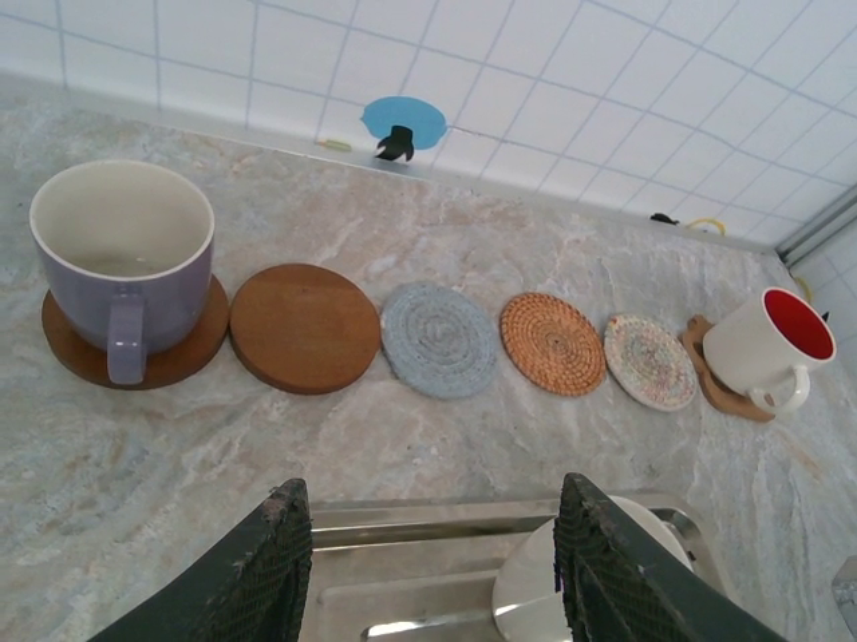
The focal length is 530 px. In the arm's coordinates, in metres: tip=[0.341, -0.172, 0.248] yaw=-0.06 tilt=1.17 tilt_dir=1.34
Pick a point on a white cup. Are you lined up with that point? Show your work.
White cup: pixel (529, 589)
Going straight down, the gripper lands: below the picture
Offset right in the picture ≈ 0.137 m
Offset up in the picture ≈ 0.028 m
Picture right, in the arm's axes = (cos(yaw), sin(yaw)) = (cos(-0.06), sin(-0.06)) = (0.998, -0.060)
Picture up, in the arm's axes = (-sin(yaw), cos(yaw)) = (0.060, 0.998)
Move = offset right · picture right + offset up · picture up = 0.137 · (0.998, -0.060) + 0.028 · (0.060, 0.998) = (0.138, 0.020) m
New position = tip + move = (0.341, -0.172) + (0.138, 0.020) = (0.479, -0.152) m
Distance to move = √(0.138² + 0.020²) = 0.139 m
Lined up (within 0.02 m)? 0.139 ≥ 0.02, so no
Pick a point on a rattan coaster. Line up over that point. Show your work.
Rattan coaster: pixel (552, 344)
Going straight down, the gripper lands: below the picture
Offset right in the picture ≈ 0.210 m
Offset up in the picture ≈ 0.240 m
Picture right, in the arm's axes = (cos(yaw), sin(yaw)) = (cos(-0.06), sin(-0.06)) = (0.998, -0.060)
Picture up, in the arm's axes = (-sin(yaw), cos(yaw)) = (0.060, 0.998)
Move = offset right · picture right + offset up · picture up = 0.210 · (0.998, -0.060) + 0.240 · (0.060, 0.998) = (0.224, 0.227) m
New position = tip + move = (0.341, -0.172) + (0.224, 0.227) = (0.565, 0.055) m
Distance to move = √(0.224² + 0.227²) = 0.319 m
Lined up already (within 0.02 m)? 0.319 ≥ 0.02, so no
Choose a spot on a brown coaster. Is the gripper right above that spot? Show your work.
Brown coaster: pixel (304, 328)
Going straight down, the gripper lands: below the picture
Offset right in the picture ≈ -0.007 m
Offset up in the picture ≈ 0.196 m
Picture right, in the arm's axes = (cos(yaw), sin(yaw)) = (cos(-0.06), sin(-0.06)) = (0.998, -0.060)
Picture up, in the arm's axes = (-sin(yaw), cos(yaw)) = (0.060, 0.998)
Move = offset right · picture right + offset up · picture up = -0.007 · (0.998, -0.060) + 0.196 · (0.060, 0.998) = (0.005, 0.196) m
New position = tip + move = (0.341, -0.172) + (0.005, 0.196) = (0.346, 0.024) m
Distance to move = √(0.005² + 0.196²) = 0.196 m
Lined up (within 0.02 m)? 0.196 ≥ 0.02, so no
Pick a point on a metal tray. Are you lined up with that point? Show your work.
Metal tray: pixel (402, 524)
Going straight down, the gripper lands: below the picture
Offset right in the picture ≈ 0.073 m
Offset up in the picture ≈ 0.067 m
Picture right, in the arm's axes = (cos(yaw), sin(yaw)) = (cos(-0.06), sin(-0.06)) = (0.998, -0.060)
Picture up, in the arm's axes = (-sin(yaw), cos(yaw)) = (0.060, 0.998)
Move = offset right · picture right + offset up · picture up = 0.073 · (0.998, -0.060) + 0.067 · (0.060, 0.998) = (0.077, 0.062) m
New position = tip + move = (0.341, -0.172) + (0.077, 0.062) = (0.418, -0.110) m
Distance to move = √(0.077² + 0.062²) = 0.099 m
Lined up (within 0.02 m)? 0.099 ≥ 0.02, so no
